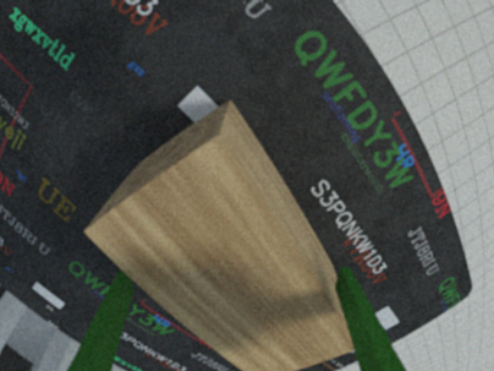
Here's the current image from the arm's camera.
Q1. From the TCP, which is closer: the block or the surface at (308, 110)? Answer in a sentence.
A1. Considering the block and the surface at (308, 110), the one nearest the gripper tips turns out to be the block.

Q2. What's the straight-line gap from fingertip to the surface at (439, 44)? Tell me briefly.
A2. Straight-line range from the fingertips to the surface at (439, 44): 161mm.

Q3. How big is the sideways gap from the hand to the surface at (429, 67), and which way? Answer in a sentence.
A3. Measured left/right from the fingertips, the surface at (429, 67) sits 104mm to the right.

Q4. What is the depth value of the surface at (429, 67)? Answer in a sentence.
A4. The distance from the camera to the surface at (429, 67) is 113mm.

